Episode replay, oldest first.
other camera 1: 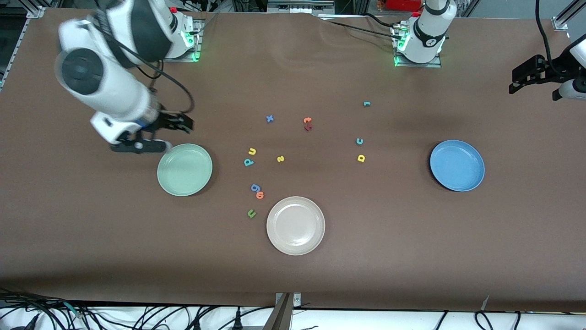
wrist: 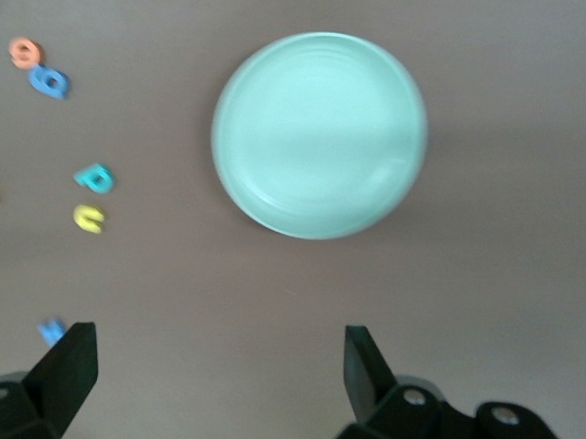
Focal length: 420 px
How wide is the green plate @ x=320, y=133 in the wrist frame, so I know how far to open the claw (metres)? Approx. 0.205 m.
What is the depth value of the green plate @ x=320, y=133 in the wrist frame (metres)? Approx. 0.417 m.
